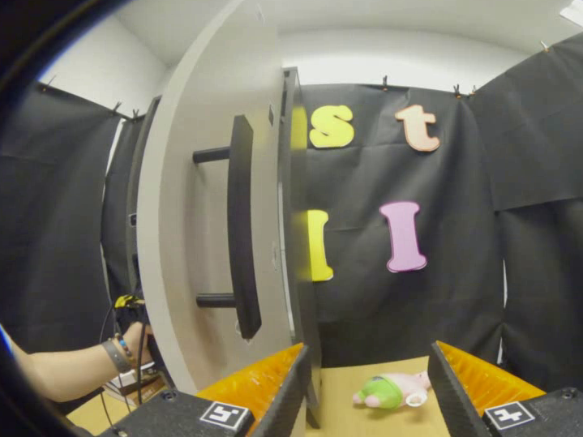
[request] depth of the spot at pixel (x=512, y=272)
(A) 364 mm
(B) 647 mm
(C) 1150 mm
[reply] B
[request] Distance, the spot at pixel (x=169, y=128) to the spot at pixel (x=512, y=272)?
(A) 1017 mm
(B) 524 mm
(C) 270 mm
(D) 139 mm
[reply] A
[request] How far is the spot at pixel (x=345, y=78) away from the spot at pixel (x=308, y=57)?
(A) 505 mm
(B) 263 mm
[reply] B
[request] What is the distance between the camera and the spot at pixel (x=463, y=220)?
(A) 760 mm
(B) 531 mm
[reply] A
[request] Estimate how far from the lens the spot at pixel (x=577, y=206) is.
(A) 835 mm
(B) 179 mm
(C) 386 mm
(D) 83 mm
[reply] C
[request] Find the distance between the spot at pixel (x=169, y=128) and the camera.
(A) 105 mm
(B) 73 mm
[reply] A
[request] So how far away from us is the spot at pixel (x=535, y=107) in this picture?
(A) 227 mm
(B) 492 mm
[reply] B
